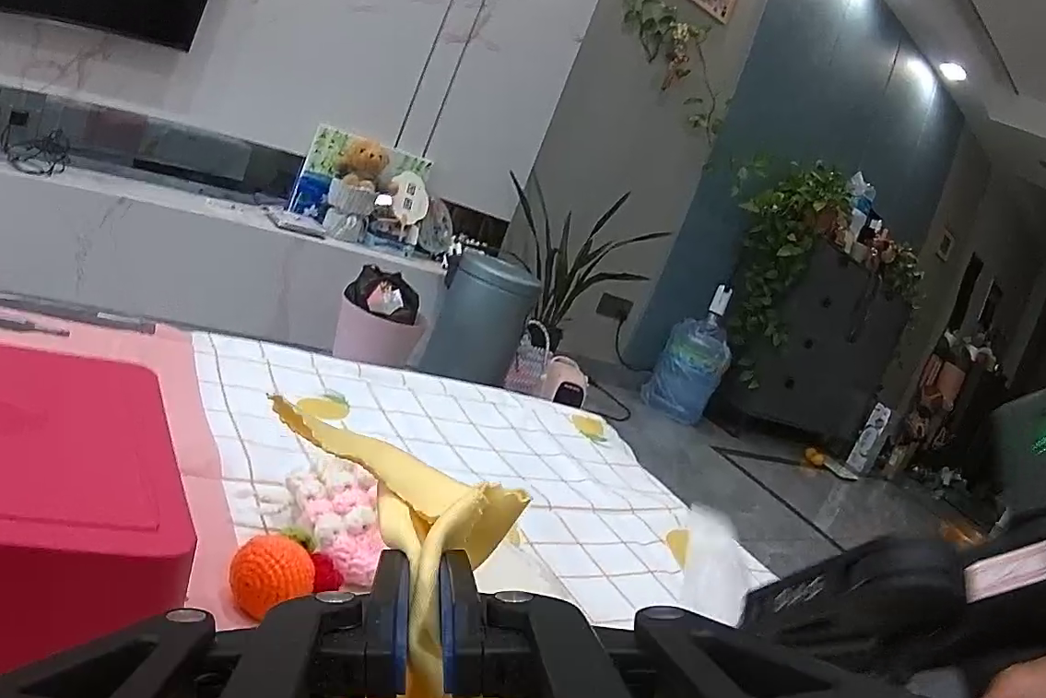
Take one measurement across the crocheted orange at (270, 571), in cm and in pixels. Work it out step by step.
Physical size ≈ 4.2 cm
Endpoints: (231, 591), (308, 552)
Size in the image = √((308 - 231)² + (591 - 552)²) = 86 px
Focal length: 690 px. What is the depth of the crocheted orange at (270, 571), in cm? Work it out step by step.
Distance = focal length × physical size / size in the image = 690 × 4.2 / 86 = 33.7 cm
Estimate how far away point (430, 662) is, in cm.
11.9
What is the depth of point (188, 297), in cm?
171.8
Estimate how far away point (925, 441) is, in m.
4.271
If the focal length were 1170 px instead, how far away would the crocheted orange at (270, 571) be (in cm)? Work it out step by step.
Distance = focal length × physical size / size in the image = 1170 × 4.2 / 86 = 57.1 cm
